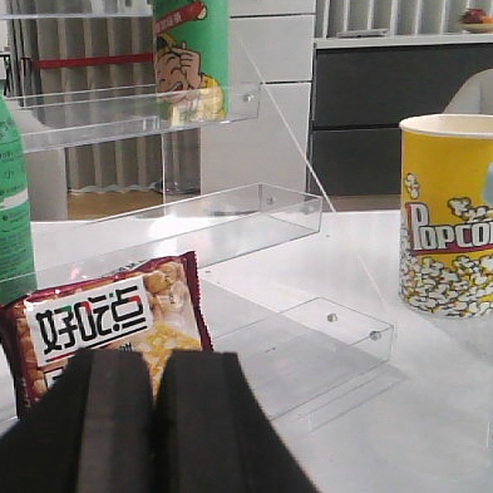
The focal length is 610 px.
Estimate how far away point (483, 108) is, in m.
1.601
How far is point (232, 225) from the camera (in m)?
0.478
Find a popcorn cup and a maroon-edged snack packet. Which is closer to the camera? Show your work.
Popcorn cup: pixel (455, 238), depth ≈ 55.4 cm
Maroon-edged snack packet: pixel (141, 307), depth ≈ 38.6 cm
Depths: 38.6 < 55.4
Answer: maroon-edged snack packet
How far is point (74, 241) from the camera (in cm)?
78.8
